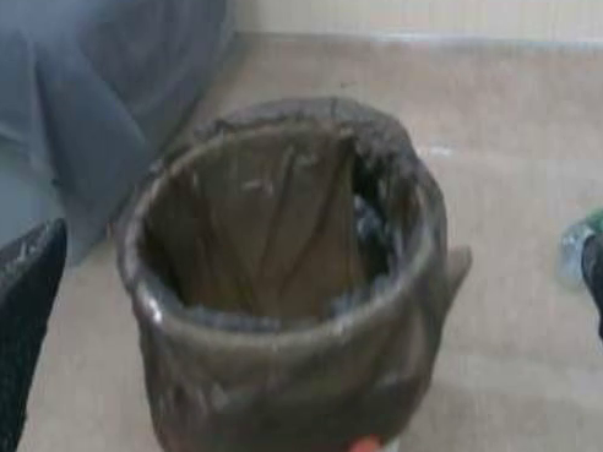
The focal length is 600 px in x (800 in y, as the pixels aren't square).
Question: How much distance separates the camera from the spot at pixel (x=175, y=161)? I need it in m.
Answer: 0.540

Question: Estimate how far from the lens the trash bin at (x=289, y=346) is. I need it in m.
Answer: 0.389

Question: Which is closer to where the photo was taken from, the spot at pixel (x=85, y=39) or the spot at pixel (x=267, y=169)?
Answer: spot at pixel (x=267, y=169)

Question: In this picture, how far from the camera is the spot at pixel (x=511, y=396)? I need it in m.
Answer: 0.683

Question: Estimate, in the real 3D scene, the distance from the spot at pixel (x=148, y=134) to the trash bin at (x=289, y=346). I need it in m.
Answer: 0.667

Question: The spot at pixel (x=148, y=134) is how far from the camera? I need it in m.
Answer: 0.986

